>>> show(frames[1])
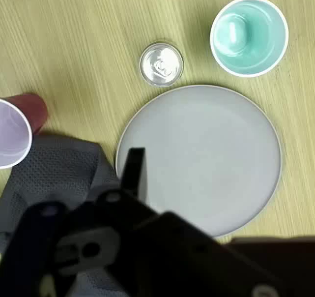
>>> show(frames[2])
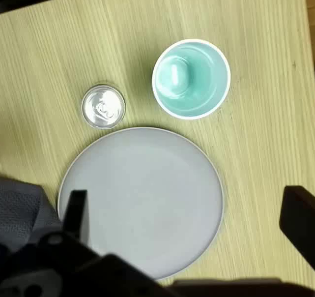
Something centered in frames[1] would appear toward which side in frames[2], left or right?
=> left
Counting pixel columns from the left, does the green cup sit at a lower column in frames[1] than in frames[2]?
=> no
